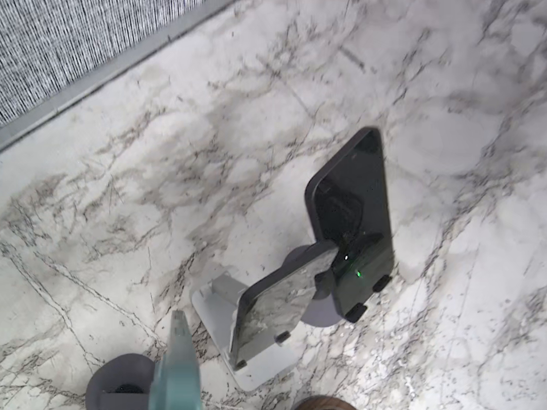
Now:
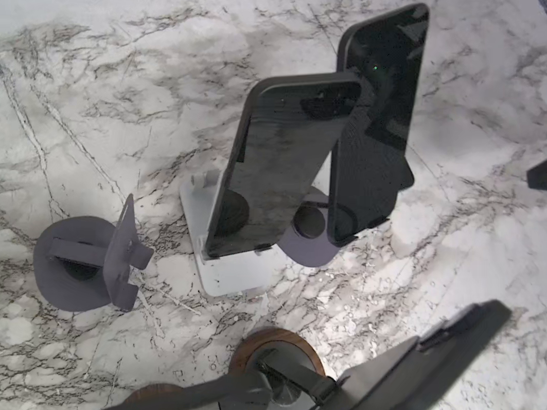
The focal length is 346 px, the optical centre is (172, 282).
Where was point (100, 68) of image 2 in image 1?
[87, 209]
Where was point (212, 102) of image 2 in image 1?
[195, 199]
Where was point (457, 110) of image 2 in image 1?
[431, 104]
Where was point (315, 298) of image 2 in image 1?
[342, 354]
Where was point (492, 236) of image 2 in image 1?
[498, 224]
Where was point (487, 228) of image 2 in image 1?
[491, 217]
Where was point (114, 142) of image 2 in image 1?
[121, 276]
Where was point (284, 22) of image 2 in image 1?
[238, 86]
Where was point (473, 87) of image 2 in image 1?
[441, 71]
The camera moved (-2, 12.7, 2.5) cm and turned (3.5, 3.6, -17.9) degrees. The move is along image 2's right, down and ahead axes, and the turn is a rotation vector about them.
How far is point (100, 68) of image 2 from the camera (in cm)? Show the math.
In image 1: (87, 209)
Lens distortion: small, but non-square pixels can throw off triangulation
Depth ≈ 36.4 cm
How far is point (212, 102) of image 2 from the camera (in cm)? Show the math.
In image 1: (195, 199)
Lens distortion: small, but non-square pixels can throw off triangulation
Depth ≈ 37.8 cm
